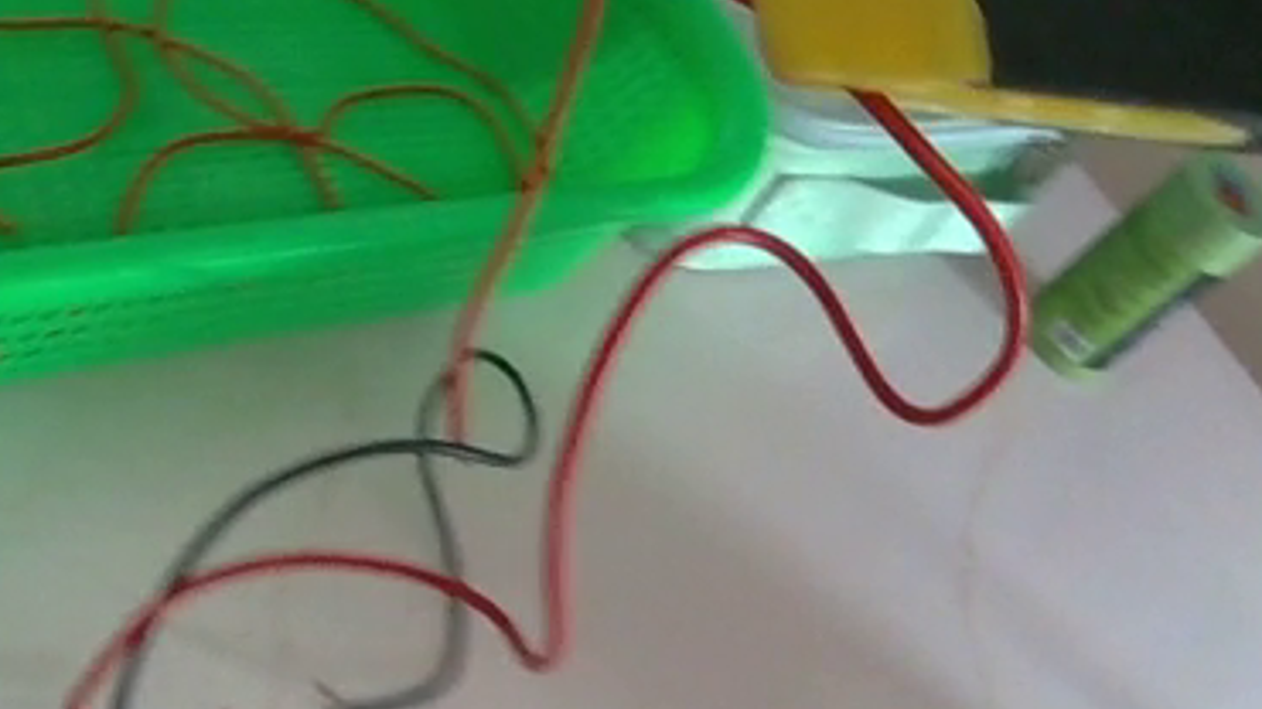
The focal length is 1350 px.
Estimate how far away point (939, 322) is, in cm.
60.7
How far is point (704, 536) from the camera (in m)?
0.481
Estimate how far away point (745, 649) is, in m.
0.462
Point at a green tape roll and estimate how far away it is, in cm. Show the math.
Position in the image: (1205, 223)
Endpoints: (1112, 226), (1176, 306)
Span in pixels = √((1176 − 1112)² + (306 − 226)²) = 102 px
Real span ≈ 4.4 cm
Distance = focal length × real span ÷ span in pixels = 1350 × 4.4 ÷ 102 = 58.2 cm
